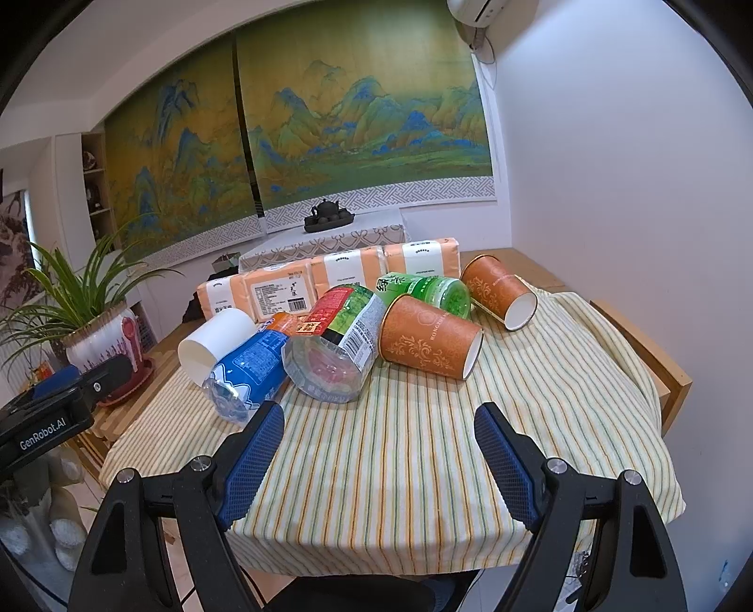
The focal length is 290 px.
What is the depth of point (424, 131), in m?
1.445
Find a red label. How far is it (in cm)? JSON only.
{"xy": [330, 302], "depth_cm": 27.4}
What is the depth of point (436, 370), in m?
0.261
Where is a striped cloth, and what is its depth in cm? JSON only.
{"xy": [380, 483], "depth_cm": 18.5}
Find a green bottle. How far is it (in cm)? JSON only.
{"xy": [448, 294], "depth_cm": 31.7}
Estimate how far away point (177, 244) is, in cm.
178.0
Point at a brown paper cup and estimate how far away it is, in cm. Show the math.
Location: (422, 336)
Edges: (422, 369), (439, 309)
Size in the image = sqrt((439 - 422)**2 + (369 - 309)**2) = 62 px
Physical size ~ 5.9 cm
Distance from the camera = focal length * physical size / size in the image = 290 * 5.9 / 62 = 27.6 cm
